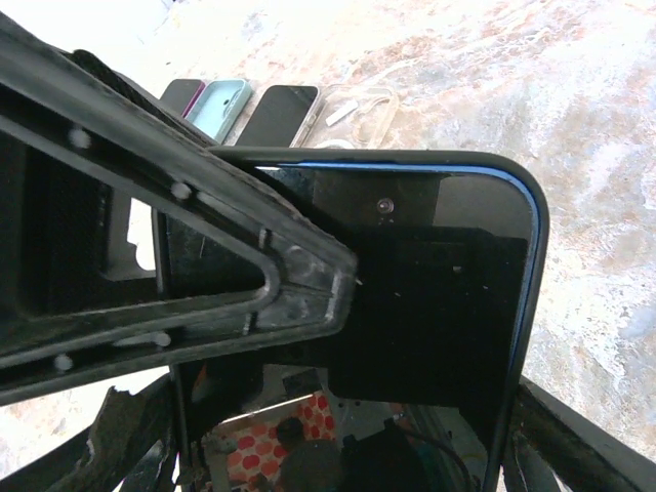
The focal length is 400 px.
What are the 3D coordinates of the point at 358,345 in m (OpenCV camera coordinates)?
(0.005, 0.020, 0.080)

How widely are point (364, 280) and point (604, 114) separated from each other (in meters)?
0.236

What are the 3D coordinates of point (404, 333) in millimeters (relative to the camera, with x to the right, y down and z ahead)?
(14, 17, 79)

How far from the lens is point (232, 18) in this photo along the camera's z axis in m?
0.513

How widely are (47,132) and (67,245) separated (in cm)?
3.7

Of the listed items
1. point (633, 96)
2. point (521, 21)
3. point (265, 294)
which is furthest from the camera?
point (521, 21)

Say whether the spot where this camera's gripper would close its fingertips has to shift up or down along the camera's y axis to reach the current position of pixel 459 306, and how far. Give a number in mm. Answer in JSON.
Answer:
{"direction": "up", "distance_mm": 23}

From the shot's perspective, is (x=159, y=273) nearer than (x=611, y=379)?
Yes

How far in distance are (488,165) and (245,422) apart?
0.071 m

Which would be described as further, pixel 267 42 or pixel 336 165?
pixel 267 42

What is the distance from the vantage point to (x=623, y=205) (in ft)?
0.683

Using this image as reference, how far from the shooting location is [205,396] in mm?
85

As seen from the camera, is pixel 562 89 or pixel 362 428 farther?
pixel 562 89

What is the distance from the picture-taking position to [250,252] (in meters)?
0.066

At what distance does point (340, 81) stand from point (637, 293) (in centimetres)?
27.6

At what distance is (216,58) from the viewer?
485mm

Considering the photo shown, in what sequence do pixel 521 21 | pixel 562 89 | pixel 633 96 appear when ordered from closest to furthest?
pixel 633 96
pixel 562 89
pixel 521 21

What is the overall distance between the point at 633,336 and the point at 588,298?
2.4 centimetres

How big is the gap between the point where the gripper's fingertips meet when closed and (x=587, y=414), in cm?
14.8

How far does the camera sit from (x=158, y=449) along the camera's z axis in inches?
3.25

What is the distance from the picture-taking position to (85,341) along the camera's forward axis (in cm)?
6.4

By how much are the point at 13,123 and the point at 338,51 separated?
370mm

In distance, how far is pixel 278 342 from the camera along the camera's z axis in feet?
0.235

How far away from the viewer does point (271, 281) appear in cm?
6.8

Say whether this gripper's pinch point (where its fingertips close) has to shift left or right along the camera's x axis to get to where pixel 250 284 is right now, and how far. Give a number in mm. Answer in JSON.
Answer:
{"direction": "left", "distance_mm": 19}

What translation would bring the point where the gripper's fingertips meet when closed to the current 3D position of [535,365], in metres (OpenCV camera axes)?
(0.099, 0.024, 0.102)

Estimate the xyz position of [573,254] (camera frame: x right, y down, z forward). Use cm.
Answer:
(12.7, 0.4, 21.0)
